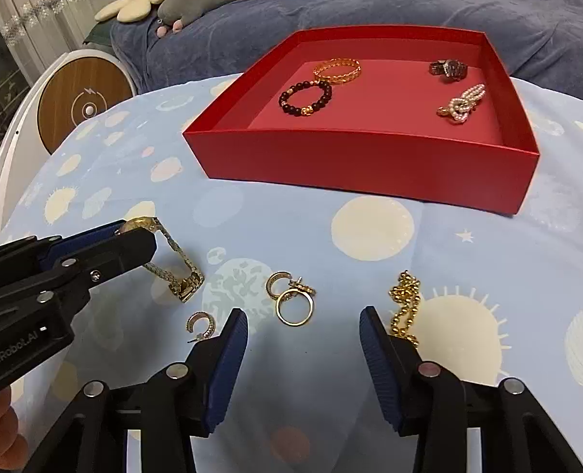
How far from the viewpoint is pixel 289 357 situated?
0.463ft

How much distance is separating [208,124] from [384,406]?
23.3cm

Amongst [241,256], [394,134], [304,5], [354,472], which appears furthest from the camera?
[304,5]

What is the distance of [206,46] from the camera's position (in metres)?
0.823

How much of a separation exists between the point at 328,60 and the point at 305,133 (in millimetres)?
225

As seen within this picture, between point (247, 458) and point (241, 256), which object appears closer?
point (247, 458)

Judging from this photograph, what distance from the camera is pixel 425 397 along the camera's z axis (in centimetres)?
6.7

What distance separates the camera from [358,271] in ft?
0.525

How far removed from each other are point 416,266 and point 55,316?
16.7 cm

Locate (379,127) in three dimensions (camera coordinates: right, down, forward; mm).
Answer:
(74, -92, 230)

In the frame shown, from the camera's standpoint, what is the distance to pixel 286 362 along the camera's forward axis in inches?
5.51

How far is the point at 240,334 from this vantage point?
0.108 metres

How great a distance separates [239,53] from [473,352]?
38.29 inches

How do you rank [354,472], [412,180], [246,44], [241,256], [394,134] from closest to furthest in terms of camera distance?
[354,472] → [394,134] → [412,180] → [241,256] → [246,44]

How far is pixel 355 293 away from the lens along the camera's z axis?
0.502ft

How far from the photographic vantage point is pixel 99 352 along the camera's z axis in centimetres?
16.8

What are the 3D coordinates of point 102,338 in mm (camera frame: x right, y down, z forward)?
(-137, 74, 174)

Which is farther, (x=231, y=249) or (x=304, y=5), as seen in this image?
(x=304, y=5)

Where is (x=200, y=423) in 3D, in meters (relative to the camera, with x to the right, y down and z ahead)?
(-0.024, 0.049, 0.064)

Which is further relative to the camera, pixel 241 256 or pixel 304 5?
pixel 304 5

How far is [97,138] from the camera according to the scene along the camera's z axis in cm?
39.3

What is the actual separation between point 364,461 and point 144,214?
24.8 centimetres

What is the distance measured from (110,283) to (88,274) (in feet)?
0.398
